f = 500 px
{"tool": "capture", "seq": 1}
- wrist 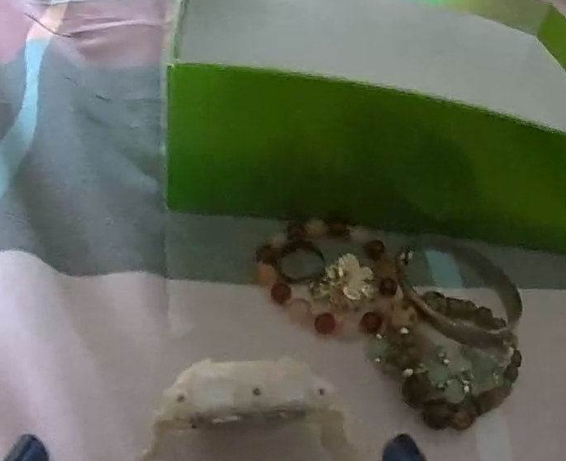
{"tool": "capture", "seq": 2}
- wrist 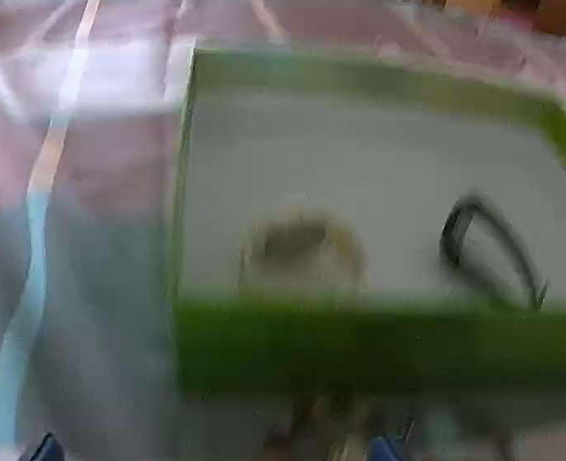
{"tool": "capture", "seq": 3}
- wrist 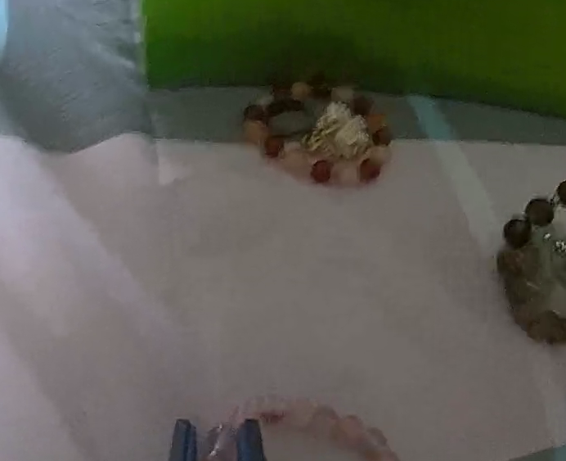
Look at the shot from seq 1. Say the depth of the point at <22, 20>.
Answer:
~302 millimetres.
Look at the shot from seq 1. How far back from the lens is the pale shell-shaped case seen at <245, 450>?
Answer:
~151 millimetres.
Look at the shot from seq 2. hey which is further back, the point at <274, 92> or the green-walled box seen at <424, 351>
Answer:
The point at <274, 92>.
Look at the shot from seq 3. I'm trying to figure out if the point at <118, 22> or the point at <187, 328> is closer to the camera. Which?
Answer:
The point at <187, 328>.
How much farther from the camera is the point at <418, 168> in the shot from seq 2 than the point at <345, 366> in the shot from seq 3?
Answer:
208 millimetres.
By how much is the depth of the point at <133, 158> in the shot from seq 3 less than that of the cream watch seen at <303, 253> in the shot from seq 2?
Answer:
72 millimetres.
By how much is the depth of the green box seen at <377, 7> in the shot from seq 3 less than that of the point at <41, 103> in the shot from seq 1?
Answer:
60 millimetres.
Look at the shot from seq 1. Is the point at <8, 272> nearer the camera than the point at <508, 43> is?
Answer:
Yep.
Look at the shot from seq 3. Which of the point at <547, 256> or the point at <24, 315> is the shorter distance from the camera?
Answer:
The point at <24, 315>.
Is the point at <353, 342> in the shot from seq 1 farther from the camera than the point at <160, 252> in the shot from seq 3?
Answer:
Yep.
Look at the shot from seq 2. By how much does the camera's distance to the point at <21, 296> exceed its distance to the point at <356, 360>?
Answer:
~40 millimetres.
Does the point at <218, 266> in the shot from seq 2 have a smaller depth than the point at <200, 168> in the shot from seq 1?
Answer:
Nope.
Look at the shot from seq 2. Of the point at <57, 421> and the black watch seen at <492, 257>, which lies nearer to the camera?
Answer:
The point at <57, 421>.
